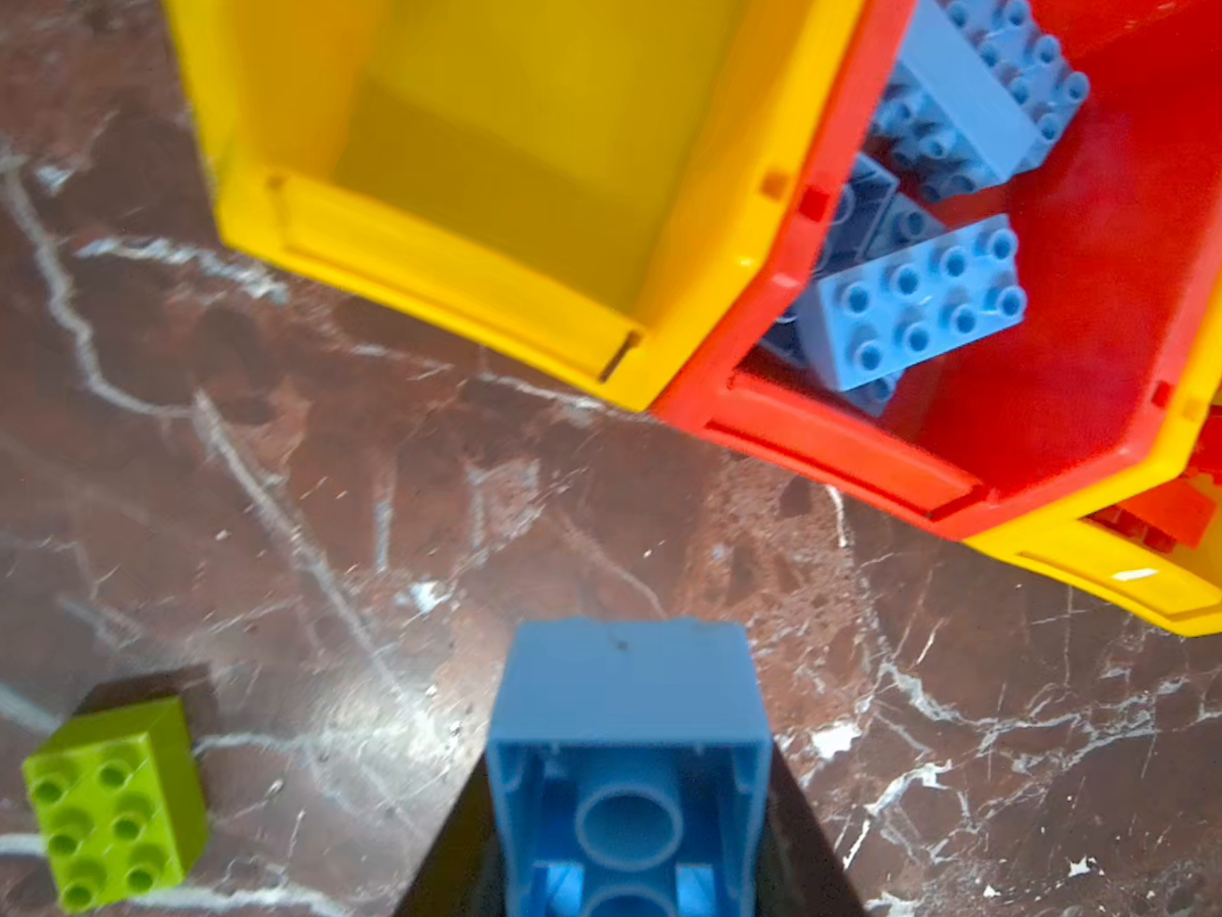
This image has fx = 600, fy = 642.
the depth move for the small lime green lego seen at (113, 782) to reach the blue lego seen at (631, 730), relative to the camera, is closer
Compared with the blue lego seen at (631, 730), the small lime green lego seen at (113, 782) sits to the left in the photo.
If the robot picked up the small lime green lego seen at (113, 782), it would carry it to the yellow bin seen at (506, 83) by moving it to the right in the frame.
